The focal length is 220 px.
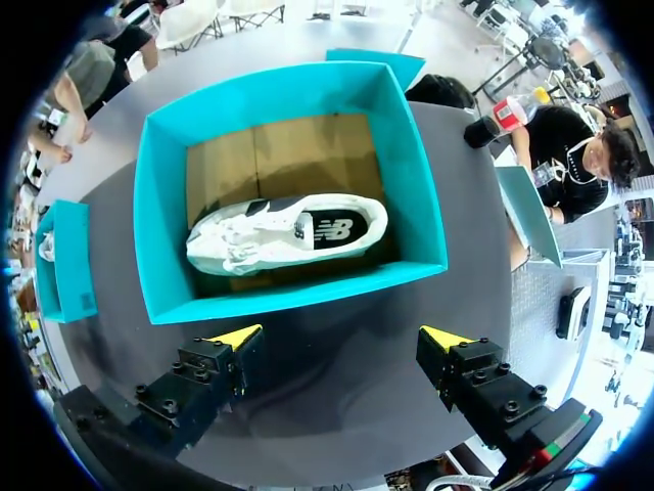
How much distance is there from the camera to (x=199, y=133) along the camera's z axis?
27.7cm

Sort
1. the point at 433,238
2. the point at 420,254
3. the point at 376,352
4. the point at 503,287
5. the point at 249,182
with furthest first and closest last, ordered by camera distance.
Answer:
1. the point at 503,287
2. the point at 376,352
3. the point at 249,182
4. the point at 420,254
5. the point at 433,238

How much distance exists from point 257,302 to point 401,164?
26.1 centimetres

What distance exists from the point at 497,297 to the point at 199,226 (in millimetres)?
606

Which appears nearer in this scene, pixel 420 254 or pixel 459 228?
pixel 420 254

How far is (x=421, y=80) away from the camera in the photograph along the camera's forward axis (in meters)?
0.85

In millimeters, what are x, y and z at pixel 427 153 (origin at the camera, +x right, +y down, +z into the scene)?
(173, -196, 376)

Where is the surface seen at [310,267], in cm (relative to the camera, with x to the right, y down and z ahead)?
(-5.0, 2.5, 33.8)

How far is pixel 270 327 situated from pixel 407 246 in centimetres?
26.1

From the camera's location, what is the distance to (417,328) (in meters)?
0.37

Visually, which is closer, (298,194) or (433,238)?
(433,238)

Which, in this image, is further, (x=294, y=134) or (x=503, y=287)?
(x=503, y=287)

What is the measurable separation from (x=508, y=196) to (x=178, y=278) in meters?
0.92

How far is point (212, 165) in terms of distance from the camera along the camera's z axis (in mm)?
312

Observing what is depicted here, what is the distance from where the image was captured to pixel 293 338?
341 millimetres

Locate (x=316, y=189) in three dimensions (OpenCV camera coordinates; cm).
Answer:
(-4.2, -10.1, 34.1)

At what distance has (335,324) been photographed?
35.0cm

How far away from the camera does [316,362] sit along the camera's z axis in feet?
1.14

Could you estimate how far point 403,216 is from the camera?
1.019ft

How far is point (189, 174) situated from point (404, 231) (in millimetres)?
392

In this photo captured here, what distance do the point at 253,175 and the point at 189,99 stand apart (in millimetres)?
176

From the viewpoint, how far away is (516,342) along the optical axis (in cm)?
135.5

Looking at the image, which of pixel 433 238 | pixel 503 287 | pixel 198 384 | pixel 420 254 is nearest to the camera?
pixel 198 384
